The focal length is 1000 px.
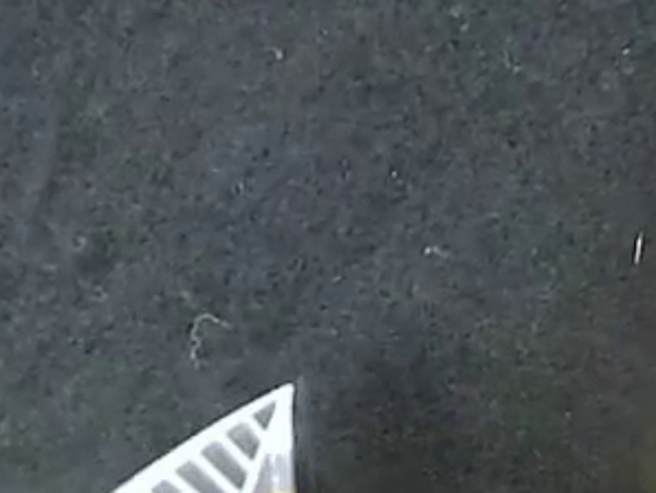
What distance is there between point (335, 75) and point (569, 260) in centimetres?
4.5

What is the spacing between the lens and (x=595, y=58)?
151 millimetres

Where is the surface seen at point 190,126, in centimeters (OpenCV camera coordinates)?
(-2.0, -1.7, 14.6)

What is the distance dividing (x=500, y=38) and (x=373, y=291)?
42 mm

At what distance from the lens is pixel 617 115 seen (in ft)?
0.496

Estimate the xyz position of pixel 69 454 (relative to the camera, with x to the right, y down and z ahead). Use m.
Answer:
(-0.037, 0.030, 0.145)

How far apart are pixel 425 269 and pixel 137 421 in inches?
1.88

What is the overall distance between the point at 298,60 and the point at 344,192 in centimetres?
2.0

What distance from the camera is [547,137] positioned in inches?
5.92

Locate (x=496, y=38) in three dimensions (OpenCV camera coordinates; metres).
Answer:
(0.025, -0.031, 0.149)

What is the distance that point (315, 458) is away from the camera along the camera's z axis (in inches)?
5.80

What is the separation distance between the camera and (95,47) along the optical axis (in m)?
0.145

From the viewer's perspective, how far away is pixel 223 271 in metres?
0.147

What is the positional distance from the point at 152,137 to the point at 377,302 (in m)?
0.041

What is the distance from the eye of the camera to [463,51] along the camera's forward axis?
149 millimetres

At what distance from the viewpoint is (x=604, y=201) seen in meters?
0.151

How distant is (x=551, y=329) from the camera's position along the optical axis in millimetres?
151

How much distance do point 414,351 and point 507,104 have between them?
0.039m
